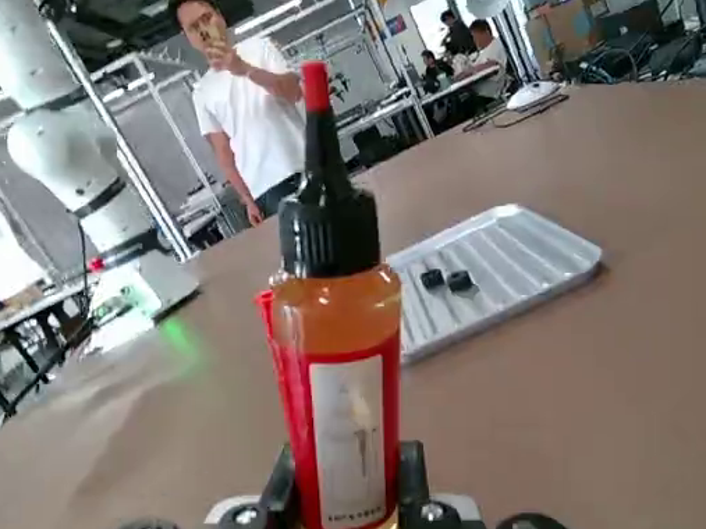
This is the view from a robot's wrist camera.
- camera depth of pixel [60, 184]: 92.7 centimetres
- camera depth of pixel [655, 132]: 66.4 centimetres
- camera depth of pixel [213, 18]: 217.6 centimetres
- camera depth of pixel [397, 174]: 129.5 centimetres
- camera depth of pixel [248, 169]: 235.8 centimetres
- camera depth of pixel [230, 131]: 236.3 centimetres
